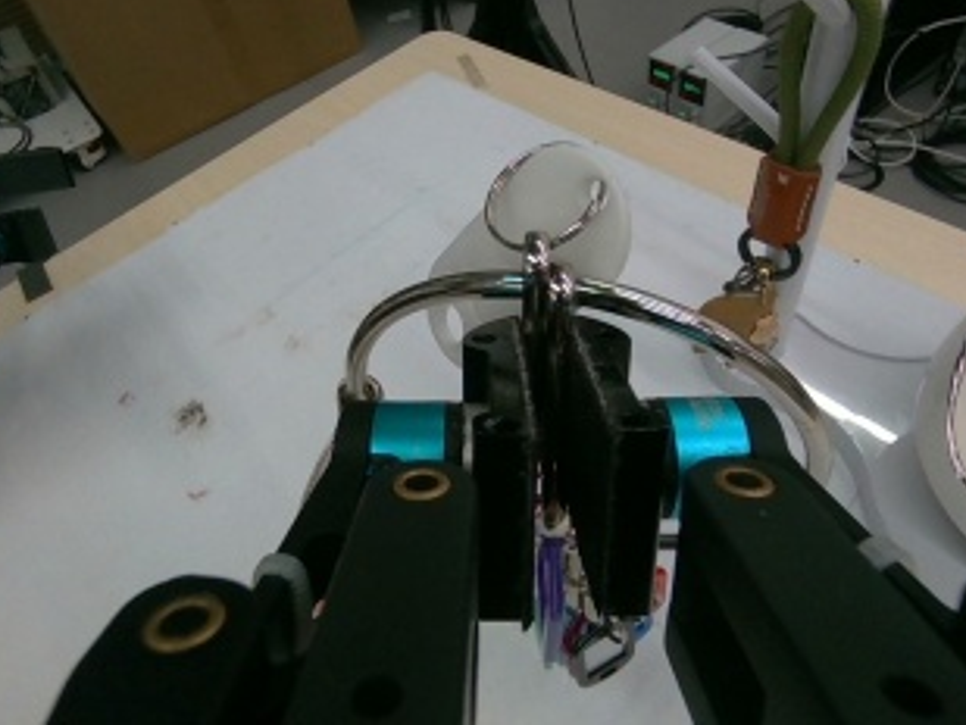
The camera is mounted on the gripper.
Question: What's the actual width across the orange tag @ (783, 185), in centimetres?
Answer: 1.9 centimetres

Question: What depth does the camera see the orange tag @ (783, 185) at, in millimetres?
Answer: 254 millimetres

